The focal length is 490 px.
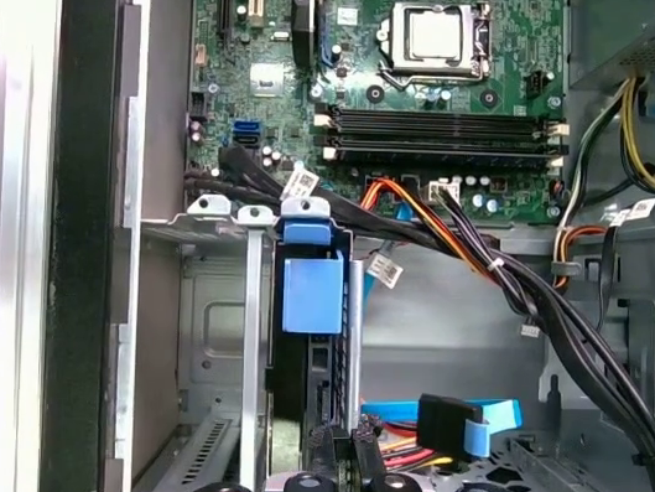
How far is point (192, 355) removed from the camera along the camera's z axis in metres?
0.319

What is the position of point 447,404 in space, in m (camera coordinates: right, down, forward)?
(0.030, 0.040, 0.123)

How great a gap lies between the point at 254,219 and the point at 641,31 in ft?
0.791

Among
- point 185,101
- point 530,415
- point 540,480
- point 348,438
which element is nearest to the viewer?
point 348,438

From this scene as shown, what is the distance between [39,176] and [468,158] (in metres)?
0.283

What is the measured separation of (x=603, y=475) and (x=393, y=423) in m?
0.152

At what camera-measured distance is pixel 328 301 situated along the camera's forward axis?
0.569 ft

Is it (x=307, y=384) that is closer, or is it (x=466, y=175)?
(x=307, y=384)

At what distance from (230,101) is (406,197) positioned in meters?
0.132

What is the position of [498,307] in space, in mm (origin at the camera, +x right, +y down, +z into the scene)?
(117, 42, 337)

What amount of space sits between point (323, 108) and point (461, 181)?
0.098 metres

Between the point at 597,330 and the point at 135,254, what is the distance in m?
0.218

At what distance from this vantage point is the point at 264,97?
0.317m

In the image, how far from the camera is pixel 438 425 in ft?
0.406

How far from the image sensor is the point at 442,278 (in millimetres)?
335

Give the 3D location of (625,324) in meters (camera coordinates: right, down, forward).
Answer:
(0.197, 0.052, 0.325)

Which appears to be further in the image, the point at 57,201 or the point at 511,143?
the point at 511,143

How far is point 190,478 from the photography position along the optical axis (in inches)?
8.48

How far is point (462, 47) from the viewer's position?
32.2 cm

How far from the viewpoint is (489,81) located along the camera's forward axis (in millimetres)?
326

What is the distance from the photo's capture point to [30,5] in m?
0.330

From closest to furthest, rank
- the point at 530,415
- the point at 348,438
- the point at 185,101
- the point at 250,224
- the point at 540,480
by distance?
1. the point at 348,438
2. the point at 250,224
3. the point at 540,480
4. the point at 185,101
5. the point at 530,415

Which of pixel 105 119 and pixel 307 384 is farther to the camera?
pixel 307 384
